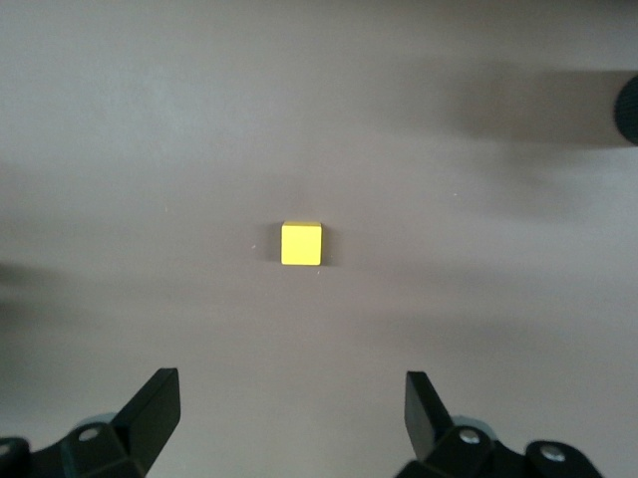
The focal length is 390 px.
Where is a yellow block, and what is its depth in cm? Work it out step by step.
Location: (300, 236)
Endpoints: (301, 222), (301, 264)
Size in pixels = 264 - 222 = 42 px
Actual size ≈ 5.3 cm
Depth = focal length · actual size / size in pixels = 390 · 5.3 / 42 = 49.2 cm
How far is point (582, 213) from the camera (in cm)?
52.4
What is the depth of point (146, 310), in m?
0.555
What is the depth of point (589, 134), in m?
0.506
